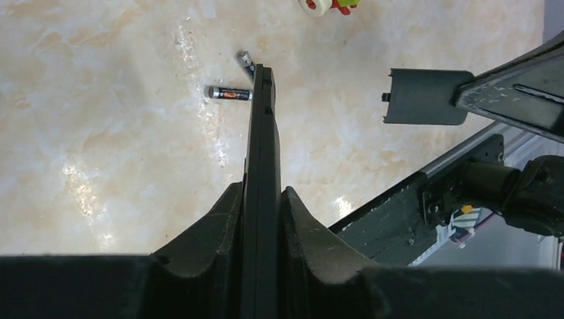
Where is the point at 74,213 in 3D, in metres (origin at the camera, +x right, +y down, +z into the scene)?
(-0.148, 0.039, 0.248)

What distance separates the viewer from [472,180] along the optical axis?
19.55 inches

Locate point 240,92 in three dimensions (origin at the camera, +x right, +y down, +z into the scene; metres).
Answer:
(-0.034, -0.055, 0.293)

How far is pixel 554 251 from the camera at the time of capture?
822mm

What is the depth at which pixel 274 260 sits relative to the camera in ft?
0.29

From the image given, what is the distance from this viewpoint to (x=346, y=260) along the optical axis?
7.7 centimetres

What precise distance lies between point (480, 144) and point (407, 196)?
16.3cm

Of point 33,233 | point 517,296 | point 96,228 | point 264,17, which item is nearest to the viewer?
point 517,296

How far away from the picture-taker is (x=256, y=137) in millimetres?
131

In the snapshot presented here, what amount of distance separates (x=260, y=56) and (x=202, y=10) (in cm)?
6.3

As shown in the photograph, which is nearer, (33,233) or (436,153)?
(33,233)

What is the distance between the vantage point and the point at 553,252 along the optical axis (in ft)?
2.69

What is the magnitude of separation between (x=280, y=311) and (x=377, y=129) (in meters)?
0.36

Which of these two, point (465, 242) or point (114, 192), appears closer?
point (114, 192)

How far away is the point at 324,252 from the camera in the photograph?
82mm

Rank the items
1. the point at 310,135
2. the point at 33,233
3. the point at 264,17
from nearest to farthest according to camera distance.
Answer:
1. the point at 33,233
2. the point at 264,17
3. the point at 310,135

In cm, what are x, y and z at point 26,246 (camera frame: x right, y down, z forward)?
(-17.5, 5.9, 23.5)

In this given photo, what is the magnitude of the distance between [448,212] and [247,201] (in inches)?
18.67

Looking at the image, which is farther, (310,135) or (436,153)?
(436,153)

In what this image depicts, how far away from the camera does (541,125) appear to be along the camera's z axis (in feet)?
0.81

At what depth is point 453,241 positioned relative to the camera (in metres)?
0.56

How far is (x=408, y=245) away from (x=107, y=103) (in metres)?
0.41

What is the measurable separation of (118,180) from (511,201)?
1.444ft
